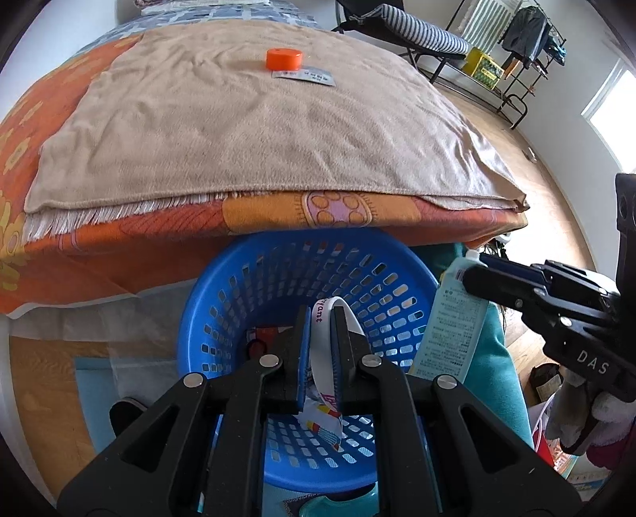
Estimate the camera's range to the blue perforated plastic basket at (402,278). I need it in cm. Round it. I'd say 26cm.
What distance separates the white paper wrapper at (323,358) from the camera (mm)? It's about 107mm away.
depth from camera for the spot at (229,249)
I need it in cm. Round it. 19cm.
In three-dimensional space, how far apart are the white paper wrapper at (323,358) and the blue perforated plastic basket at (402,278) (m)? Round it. That's roughly 0.18m.
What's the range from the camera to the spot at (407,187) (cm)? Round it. That's 21cm.
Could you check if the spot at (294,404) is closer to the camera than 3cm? no
